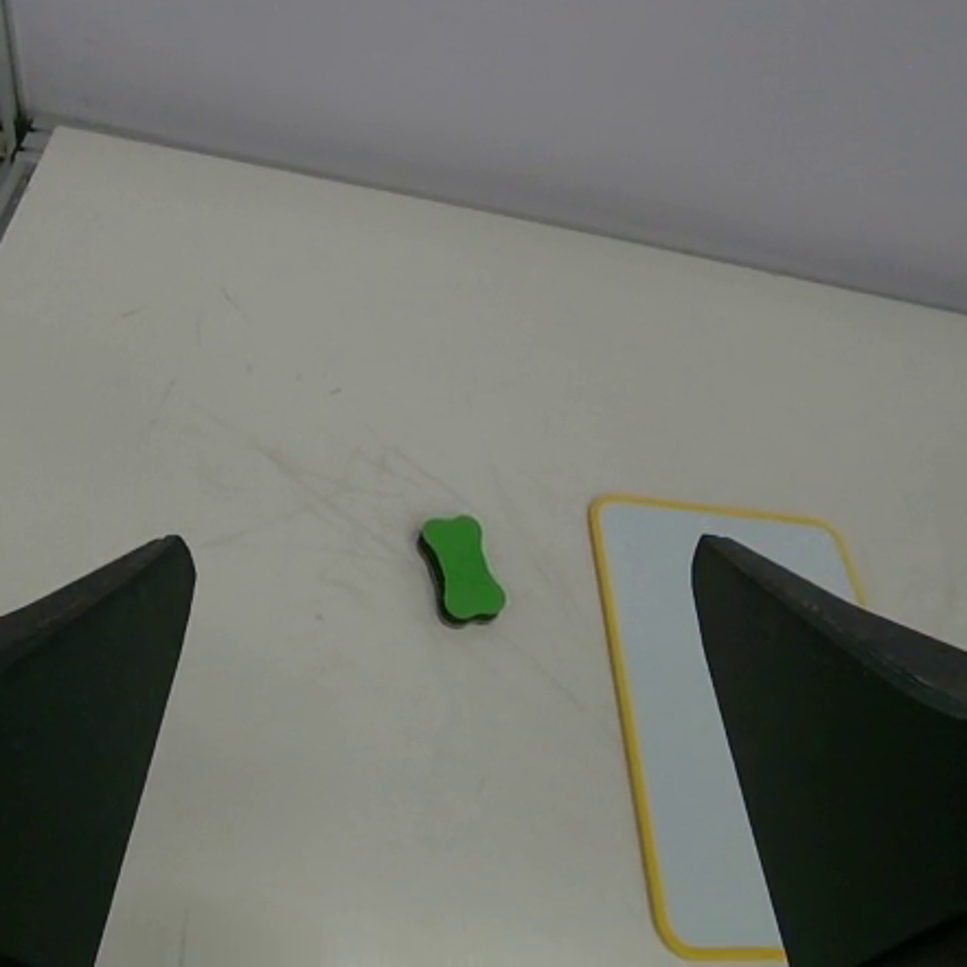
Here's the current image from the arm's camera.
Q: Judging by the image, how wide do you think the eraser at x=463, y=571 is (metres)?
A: 0.037
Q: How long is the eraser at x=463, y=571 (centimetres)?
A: 7.2
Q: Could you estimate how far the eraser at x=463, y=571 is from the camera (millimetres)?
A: 551
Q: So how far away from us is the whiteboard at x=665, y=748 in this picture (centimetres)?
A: 52.4
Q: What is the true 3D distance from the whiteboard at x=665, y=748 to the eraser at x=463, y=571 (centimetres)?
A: 16.4
